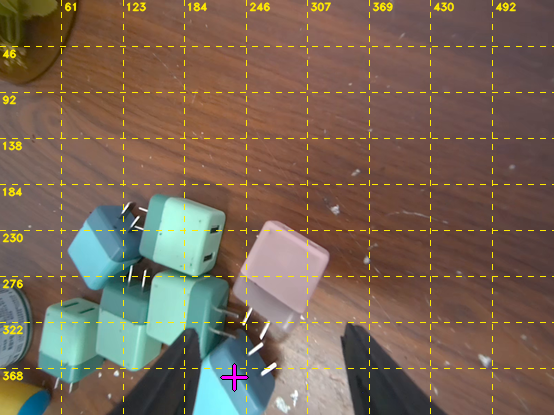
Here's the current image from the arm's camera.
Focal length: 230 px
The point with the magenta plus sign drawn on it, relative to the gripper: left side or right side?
Left.
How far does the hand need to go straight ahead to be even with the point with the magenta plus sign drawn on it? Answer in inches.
0.7 inches.
